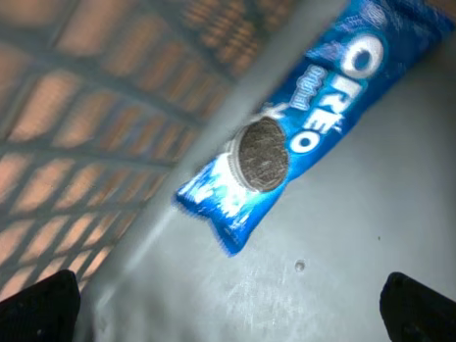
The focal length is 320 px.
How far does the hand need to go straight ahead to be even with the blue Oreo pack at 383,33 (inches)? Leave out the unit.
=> 5.7
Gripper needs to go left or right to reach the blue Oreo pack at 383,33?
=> right
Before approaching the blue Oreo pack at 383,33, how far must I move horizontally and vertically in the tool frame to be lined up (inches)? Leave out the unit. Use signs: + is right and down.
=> (3.8, -2.6)
